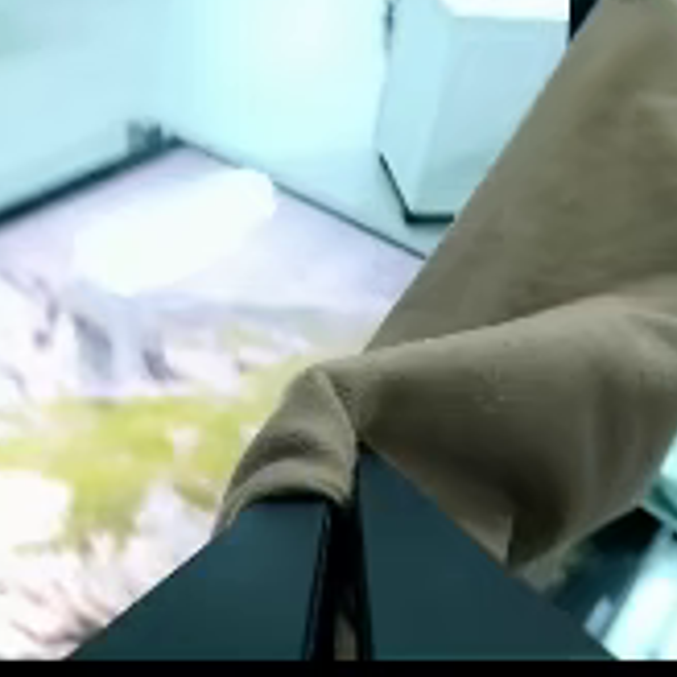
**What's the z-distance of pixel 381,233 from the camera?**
Estimated at 138.7 centimeters.

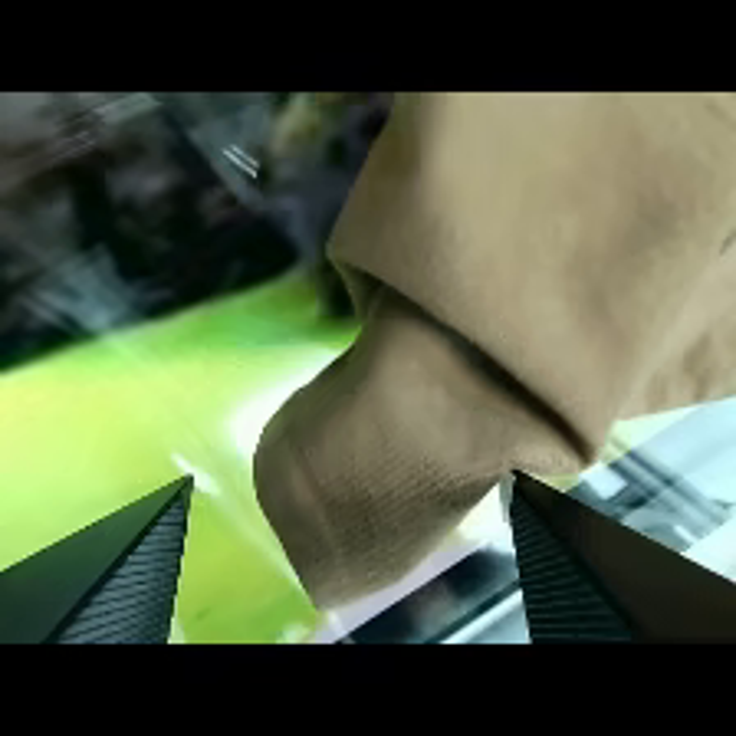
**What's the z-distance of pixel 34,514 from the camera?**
Estimated at 22.7 centimeters.

